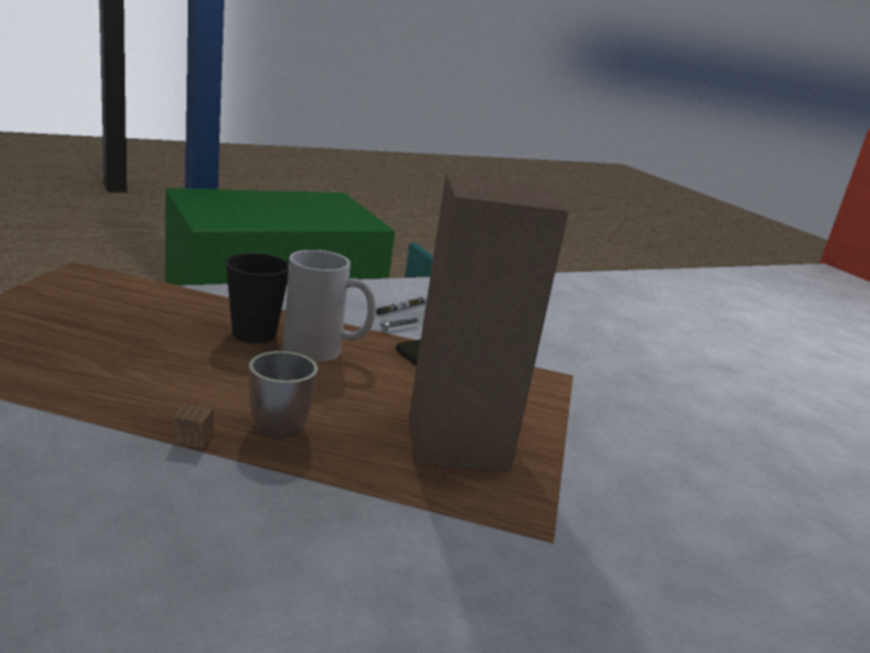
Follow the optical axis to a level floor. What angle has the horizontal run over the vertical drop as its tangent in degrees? 67 deg
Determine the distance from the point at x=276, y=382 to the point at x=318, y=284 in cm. 18.0 cm
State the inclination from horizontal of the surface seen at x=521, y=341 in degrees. 90 deg
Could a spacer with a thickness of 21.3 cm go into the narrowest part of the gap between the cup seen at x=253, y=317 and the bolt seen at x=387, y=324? nope
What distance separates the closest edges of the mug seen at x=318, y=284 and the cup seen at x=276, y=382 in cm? 11.5 cm
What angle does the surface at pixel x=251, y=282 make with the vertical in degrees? 7 deg
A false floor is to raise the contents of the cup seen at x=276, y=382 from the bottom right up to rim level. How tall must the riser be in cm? 5.8 cm
